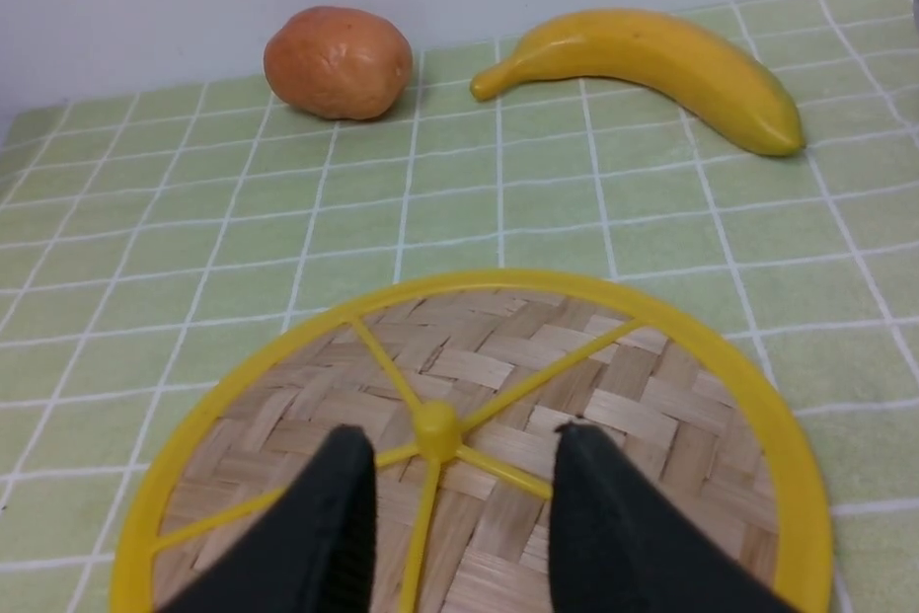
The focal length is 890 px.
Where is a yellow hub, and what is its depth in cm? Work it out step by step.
Position in the image: (437, 426)
Opposite edges: (432, 401), (445, 462)
Apparent size = √((445 - 432)² + (462 - 401)²) = 62 px
Real size ≈ 1.9 cm
Depth = focal length · real size / apparent size = 890 · 1.9 / 62 = 27.3 cm
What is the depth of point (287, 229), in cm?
41.1
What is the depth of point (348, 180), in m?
0.434
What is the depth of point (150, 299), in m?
0.389
